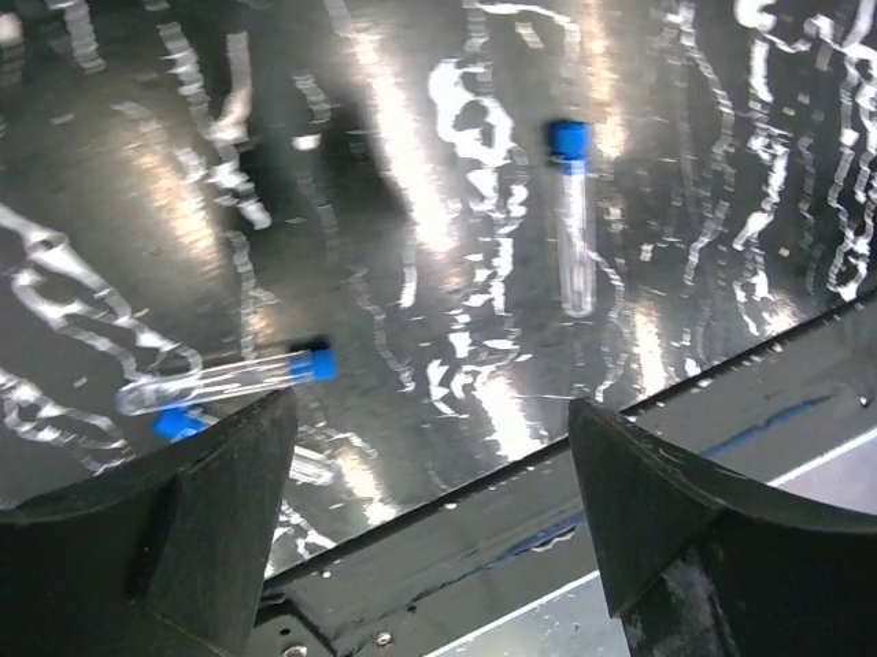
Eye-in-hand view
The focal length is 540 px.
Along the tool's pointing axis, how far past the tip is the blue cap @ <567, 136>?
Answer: 113 mm
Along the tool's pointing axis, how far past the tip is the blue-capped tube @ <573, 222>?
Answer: 110 mm
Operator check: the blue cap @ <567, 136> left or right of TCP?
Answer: Right
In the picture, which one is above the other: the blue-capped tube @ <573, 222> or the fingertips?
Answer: The blue-capped tube @ <573, 222>
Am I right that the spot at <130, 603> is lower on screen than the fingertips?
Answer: Yes
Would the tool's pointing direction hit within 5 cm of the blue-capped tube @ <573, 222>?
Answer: No
